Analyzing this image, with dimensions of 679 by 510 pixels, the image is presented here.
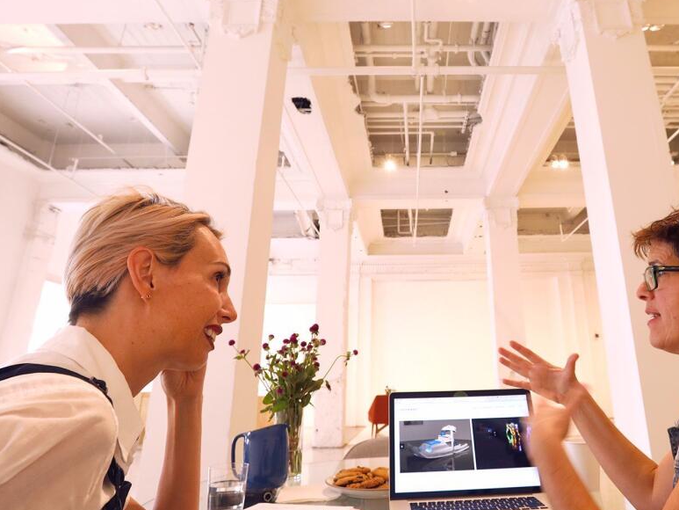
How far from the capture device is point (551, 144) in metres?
6.22

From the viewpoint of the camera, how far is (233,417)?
2.65m

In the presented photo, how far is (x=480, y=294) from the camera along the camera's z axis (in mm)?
11294

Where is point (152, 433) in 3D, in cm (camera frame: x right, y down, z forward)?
(-98, 97, 262)

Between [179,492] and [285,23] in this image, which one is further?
[285,23]

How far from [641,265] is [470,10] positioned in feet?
8.33

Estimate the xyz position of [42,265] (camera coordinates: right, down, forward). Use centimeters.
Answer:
(-504, 19, 885)

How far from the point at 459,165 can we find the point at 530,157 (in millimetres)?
1401

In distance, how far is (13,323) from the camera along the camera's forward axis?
27.6ft

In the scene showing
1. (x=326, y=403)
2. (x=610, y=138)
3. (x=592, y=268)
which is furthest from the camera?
(x=592, y=268)

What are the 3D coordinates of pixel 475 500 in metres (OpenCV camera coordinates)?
(0.40, 0.72, 1.26)

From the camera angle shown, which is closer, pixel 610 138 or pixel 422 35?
pixel 610 138

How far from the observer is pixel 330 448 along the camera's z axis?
7.37 meters

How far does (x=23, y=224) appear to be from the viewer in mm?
8635

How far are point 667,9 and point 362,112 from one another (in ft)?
11.7

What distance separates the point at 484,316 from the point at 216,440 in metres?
9.62

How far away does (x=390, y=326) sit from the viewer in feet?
37.3

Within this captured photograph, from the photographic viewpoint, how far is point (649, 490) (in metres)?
1.08

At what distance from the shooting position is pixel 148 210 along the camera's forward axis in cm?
104

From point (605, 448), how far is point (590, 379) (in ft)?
36.4

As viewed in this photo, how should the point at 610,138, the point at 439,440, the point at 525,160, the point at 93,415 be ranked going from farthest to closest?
1. the point at 525,160
2. the point at 610,138
3. the point at 439,440
4. the point at 93,415

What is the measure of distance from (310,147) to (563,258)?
8.13 meters

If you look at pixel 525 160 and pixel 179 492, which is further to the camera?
pixel 525 160
